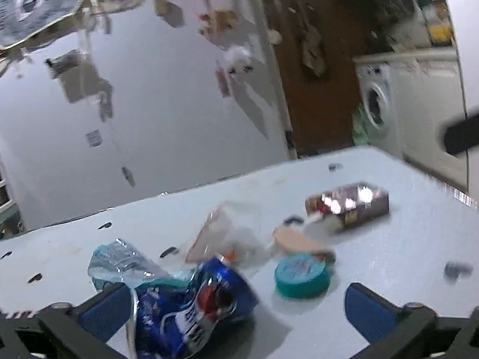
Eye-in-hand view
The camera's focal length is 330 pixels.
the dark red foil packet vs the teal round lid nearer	The teal round lid.
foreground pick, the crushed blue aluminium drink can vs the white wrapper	The crushed blue aluminium drink can.
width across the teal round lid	2.0 in.
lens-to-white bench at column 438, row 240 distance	11.2 in.
